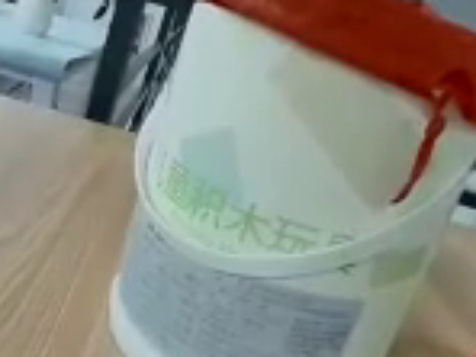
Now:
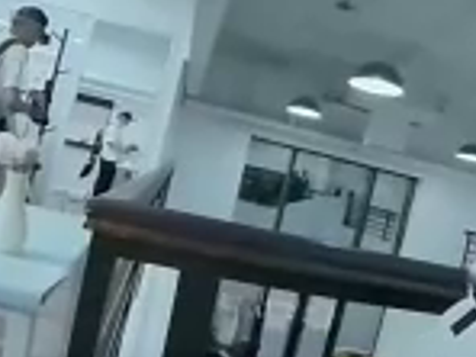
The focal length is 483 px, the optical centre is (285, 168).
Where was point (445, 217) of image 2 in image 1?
hidden
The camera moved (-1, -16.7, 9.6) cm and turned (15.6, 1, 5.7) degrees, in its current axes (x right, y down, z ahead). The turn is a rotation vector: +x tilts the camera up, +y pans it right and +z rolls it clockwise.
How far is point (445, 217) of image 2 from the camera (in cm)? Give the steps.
In image 1: hidden, so can't triangulate
Depth ≈ 716.3 cm
